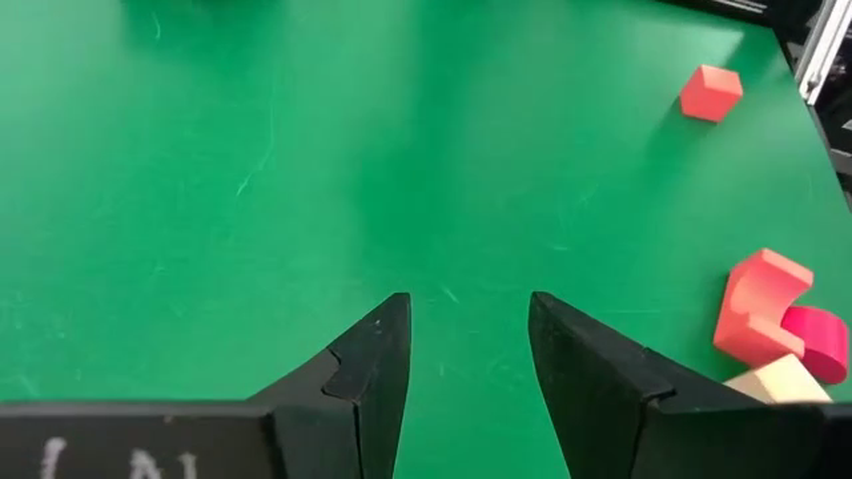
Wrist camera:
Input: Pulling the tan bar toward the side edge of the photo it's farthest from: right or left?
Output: Left
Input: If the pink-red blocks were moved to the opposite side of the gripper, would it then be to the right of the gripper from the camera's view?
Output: No
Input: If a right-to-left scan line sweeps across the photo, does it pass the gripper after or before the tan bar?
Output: After
